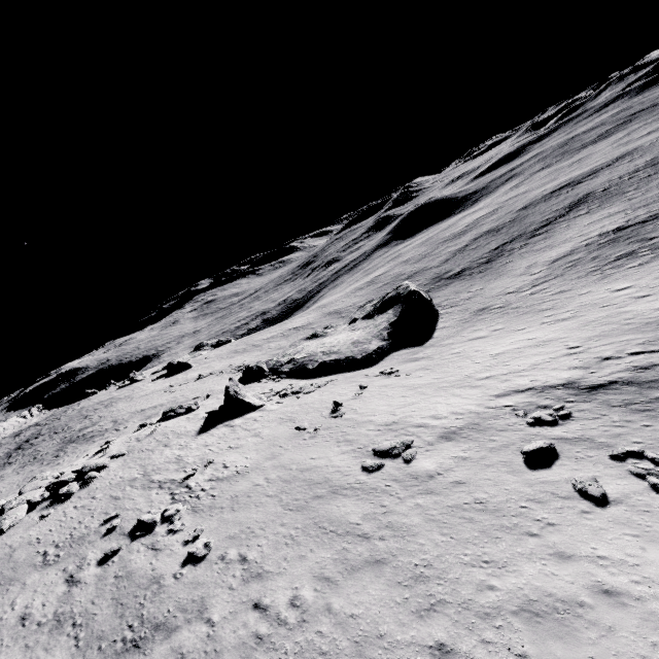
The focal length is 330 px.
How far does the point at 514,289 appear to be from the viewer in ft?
134

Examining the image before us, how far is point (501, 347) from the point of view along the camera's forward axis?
2594 cm

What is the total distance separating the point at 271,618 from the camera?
9727mm

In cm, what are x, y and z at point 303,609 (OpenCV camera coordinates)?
(-77, 825, 972)

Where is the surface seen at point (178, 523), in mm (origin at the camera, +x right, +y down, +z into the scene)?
(-6864, 8831, 14992)

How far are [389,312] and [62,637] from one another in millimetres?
41274

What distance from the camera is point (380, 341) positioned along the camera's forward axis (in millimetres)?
39156

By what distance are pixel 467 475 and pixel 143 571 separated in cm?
1326

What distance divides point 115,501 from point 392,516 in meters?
15.1

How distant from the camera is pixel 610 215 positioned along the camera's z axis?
45062 millimetres

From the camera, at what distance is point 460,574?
9.41 metres

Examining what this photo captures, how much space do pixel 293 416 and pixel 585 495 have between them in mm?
17302

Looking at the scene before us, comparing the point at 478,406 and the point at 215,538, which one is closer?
the point at 215,538

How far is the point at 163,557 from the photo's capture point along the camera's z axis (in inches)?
522

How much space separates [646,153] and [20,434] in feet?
445

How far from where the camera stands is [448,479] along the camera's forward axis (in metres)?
13.4

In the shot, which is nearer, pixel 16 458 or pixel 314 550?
pixel 314 550

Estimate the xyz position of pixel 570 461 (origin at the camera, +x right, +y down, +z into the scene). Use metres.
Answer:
(9.21, 5.05, 12.57)

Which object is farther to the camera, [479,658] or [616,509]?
[616,509]

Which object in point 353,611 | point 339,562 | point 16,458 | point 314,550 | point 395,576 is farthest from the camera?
point 16,458

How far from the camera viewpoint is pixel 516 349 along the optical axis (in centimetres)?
2444

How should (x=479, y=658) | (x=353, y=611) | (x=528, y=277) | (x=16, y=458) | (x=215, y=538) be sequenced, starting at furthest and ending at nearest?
(x=16, y=458) > (x=528, y=277) > (x=215, y=538) > (x=353, y=611) > (x=479, y=658)

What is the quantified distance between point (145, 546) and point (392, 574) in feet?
35.4
